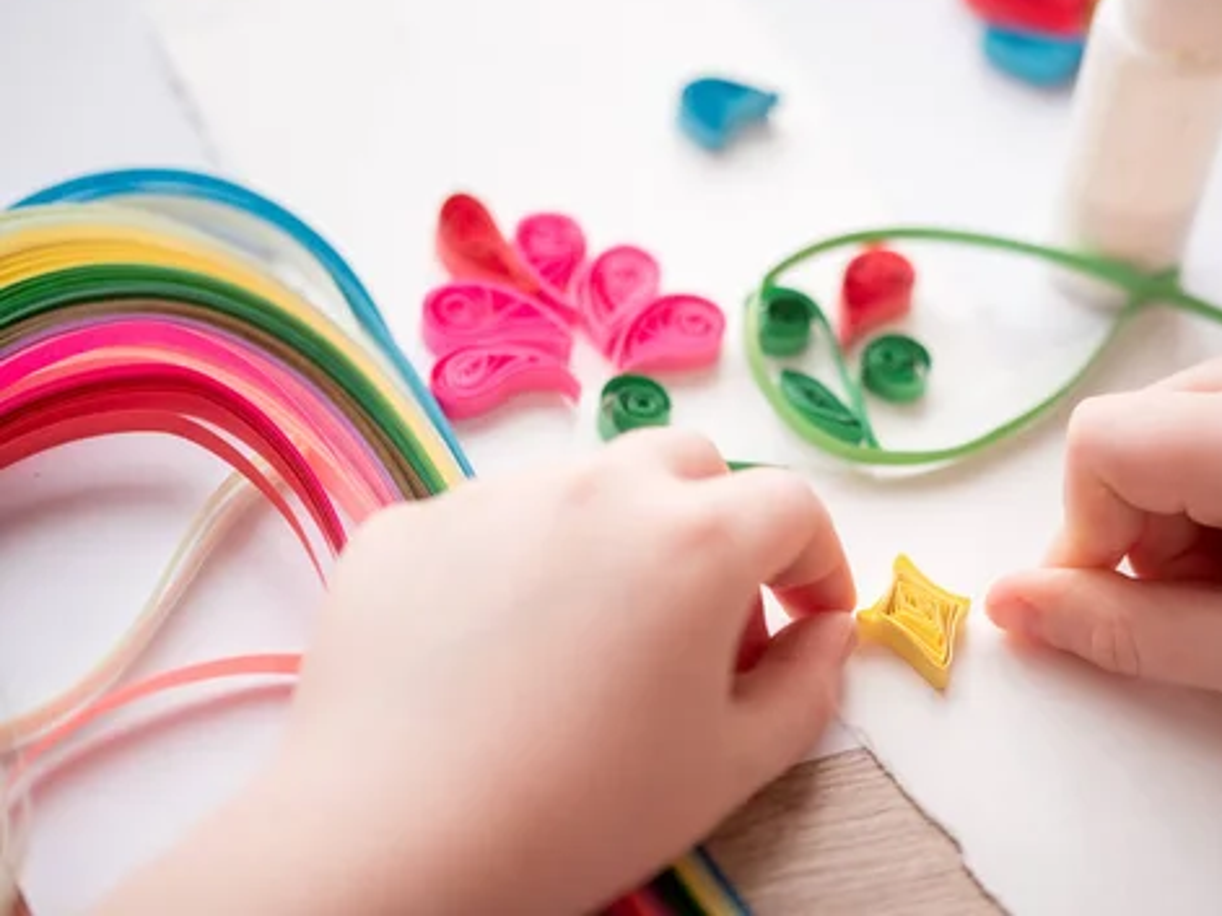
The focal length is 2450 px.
| the rolled paper strip at (x=496, y=377) / the blue quilled shape at (x=722, y=110) distance | 7.7 cm |
| the blue quilled shape at (x=722, y=110) measured length | 1.9 cm |
| closer to viewer the blue quilled shape at (x=722, y=110) vs the yellow quilled shape at (x=917, y=621) | the yellow quilled shape |
